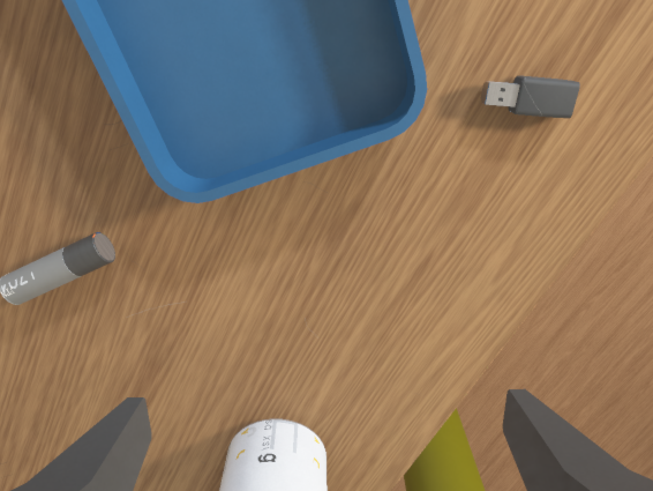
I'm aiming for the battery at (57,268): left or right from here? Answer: left
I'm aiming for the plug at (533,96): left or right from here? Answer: right
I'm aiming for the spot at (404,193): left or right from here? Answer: right
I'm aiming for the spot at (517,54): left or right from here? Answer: right
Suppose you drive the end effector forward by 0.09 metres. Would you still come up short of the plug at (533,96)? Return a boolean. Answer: true
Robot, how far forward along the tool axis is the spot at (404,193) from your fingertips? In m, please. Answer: approximately 0.136 metres
